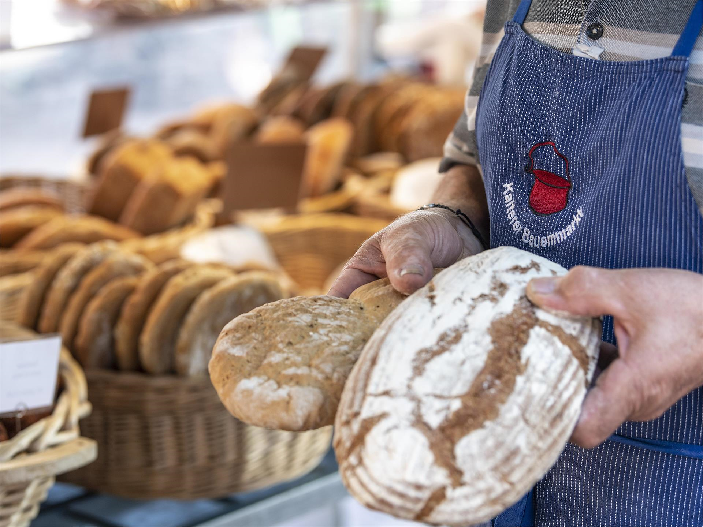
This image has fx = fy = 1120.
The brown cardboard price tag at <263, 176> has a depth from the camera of 1.72 m.
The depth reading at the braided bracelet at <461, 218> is 1.01 m.
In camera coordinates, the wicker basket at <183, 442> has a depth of 1.35 m.
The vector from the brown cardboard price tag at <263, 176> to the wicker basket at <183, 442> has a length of 0.51 m.
